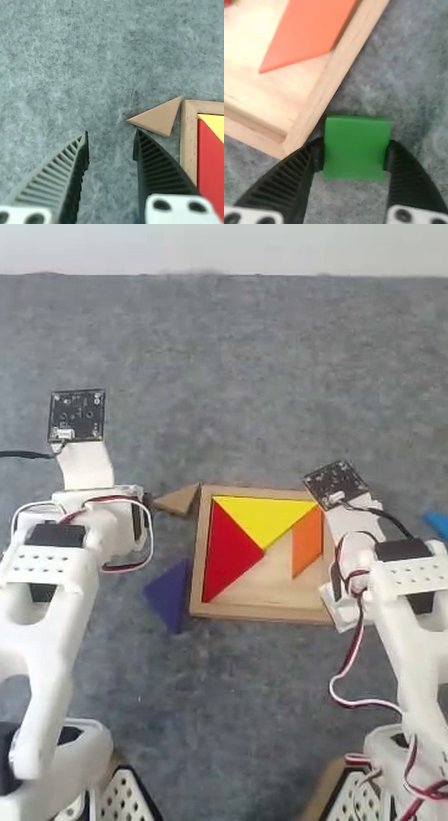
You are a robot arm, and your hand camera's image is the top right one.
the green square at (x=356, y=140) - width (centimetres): 3
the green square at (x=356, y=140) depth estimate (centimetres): 12
